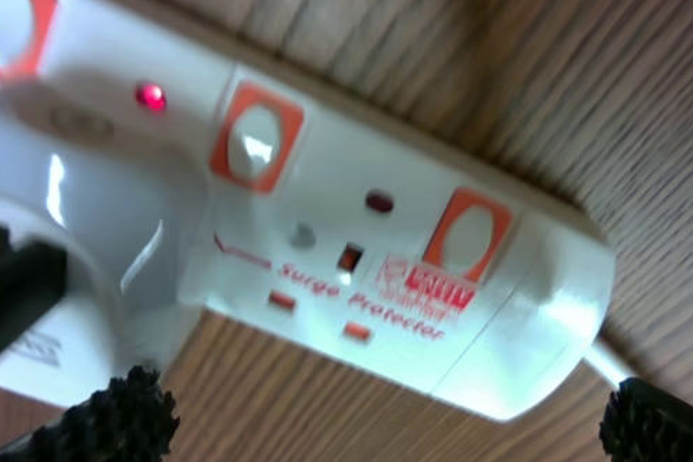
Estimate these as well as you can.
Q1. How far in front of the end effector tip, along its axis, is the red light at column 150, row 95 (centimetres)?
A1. ~2.6 centimetres

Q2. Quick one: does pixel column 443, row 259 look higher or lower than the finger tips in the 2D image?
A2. higher

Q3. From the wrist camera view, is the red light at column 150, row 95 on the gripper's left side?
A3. yes

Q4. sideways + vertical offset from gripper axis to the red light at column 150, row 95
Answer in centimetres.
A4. left 5.2 centimetres, then up 5.9 centimetres

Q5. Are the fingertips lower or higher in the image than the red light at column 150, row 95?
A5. lower

